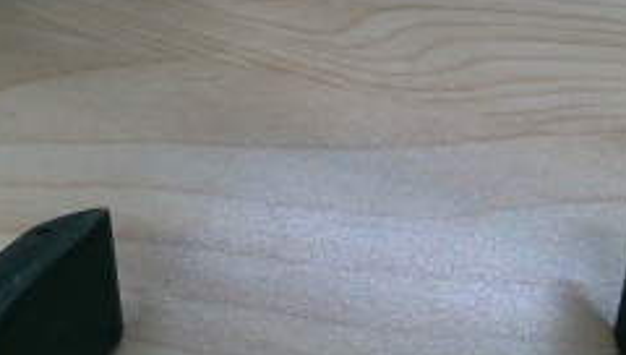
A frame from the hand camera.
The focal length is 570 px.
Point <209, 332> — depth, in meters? I'd estimate 0.125 m.
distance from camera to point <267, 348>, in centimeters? About 12.3 cm.
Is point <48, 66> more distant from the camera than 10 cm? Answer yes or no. yes
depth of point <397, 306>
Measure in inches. Approximately 5.0 in.
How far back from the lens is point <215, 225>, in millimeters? It's roughly 138 mm from the lens.
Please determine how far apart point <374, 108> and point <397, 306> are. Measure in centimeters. It comes to 5.4 cm.
